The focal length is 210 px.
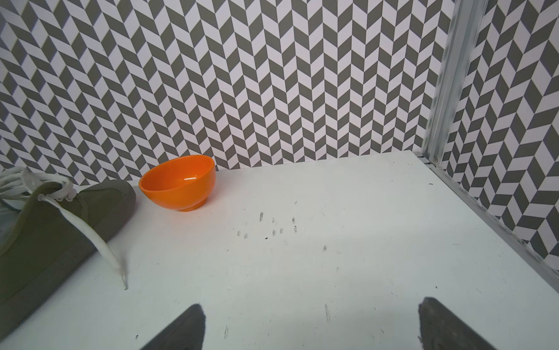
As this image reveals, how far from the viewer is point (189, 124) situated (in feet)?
1.56

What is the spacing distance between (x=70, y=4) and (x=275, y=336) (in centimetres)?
56.9

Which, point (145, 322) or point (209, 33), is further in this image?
point (209, 33)

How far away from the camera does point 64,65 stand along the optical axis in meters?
0.43

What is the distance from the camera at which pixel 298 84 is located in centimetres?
44.0

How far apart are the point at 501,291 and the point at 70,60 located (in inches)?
28.29

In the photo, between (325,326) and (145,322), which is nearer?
(325,326)

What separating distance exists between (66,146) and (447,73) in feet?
2.68

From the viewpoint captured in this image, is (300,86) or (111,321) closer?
(111,321)

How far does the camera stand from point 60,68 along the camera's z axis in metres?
0.43

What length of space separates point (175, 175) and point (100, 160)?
253mm

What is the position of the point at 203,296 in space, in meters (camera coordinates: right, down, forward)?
(-0.083, 0.125, 0.232)

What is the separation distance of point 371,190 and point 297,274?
0.20 m

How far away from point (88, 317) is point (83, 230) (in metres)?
0.10

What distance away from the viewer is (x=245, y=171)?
464mm

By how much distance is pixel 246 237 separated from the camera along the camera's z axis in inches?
11.73

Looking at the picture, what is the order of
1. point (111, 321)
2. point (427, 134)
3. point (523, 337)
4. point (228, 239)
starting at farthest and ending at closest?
point (427, 134)
point (228, 239)
point (111, 321)
point (523, 337)

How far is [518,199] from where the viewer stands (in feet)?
1.00

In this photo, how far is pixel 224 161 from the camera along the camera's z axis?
51.4 centimetres

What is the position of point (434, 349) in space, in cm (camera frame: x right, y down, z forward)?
(6.0, 6.3, 7.7)

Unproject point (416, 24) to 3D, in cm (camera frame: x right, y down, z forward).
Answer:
(25.2, -25.7, 39.4)

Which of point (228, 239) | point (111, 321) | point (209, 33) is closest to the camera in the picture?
point (111, 321)

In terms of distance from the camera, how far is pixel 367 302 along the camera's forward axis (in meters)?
0.20
